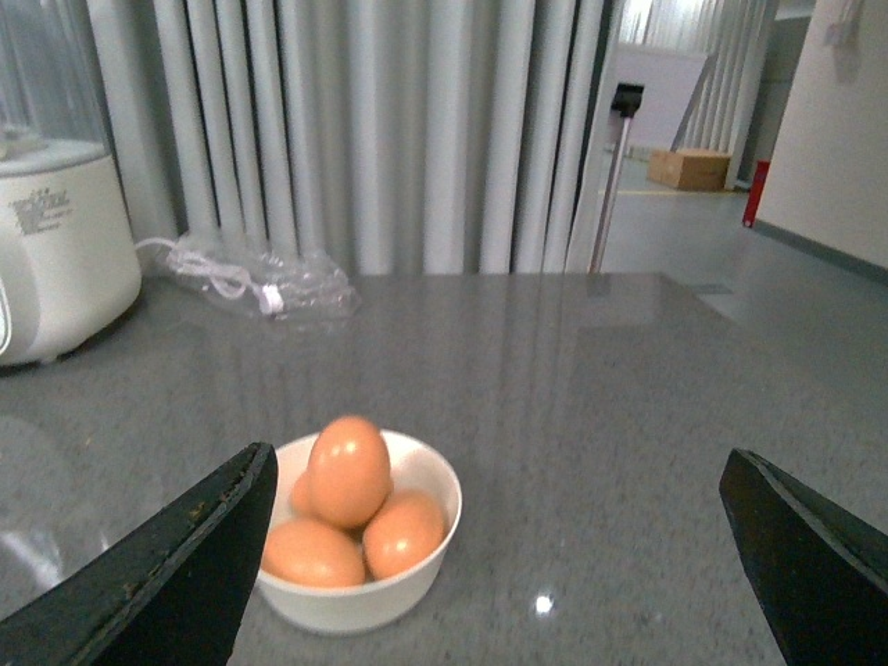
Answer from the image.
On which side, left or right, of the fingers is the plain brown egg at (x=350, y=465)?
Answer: left
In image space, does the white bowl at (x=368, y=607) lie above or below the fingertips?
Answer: below
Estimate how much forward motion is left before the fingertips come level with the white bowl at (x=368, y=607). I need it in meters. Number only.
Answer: 0.080
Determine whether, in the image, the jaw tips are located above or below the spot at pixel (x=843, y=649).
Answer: above
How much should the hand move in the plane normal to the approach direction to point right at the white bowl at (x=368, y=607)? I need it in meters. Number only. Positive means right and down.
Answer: -0.043, 0.161
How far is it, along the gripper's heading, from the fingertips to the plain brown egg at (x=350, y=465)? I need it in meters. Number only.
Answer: 0.129
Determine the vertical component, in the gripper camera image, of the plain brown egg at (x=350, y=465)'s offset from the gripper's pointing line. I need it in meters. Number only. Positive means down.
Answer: 0.121
